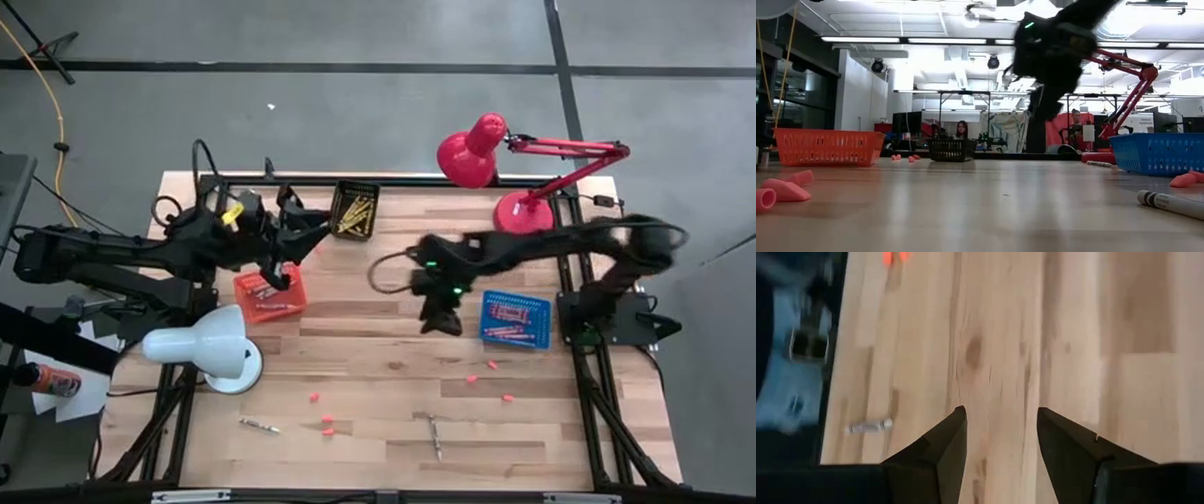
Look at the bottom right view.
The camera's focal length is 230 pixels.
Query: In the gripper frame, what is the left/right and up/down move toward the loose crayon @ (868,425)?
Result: left: 156 millimeters, down: 100 millimeters
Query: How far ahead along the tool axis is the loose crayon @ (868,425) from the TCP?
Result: 147 millimeters
